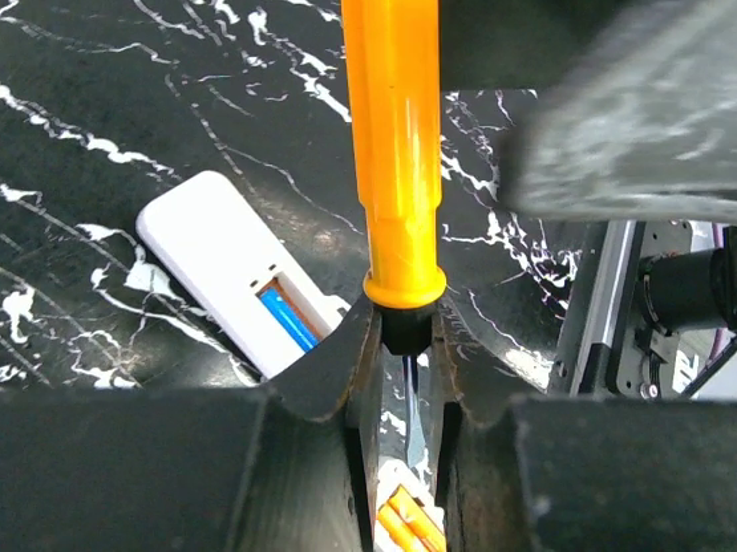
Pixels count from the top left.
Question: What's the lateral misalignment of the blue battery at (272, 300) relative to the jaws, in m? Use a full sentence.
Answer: I need to move sideways to line up with the blue battery at (272, 300), and the move is 0.063 metres to the left.

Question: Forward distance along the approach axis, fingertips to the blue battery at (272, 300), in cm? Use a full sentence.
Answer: The remaining forward travel before the fingers are even with the blue battery at (272, 300) is 5.1 centimetres.

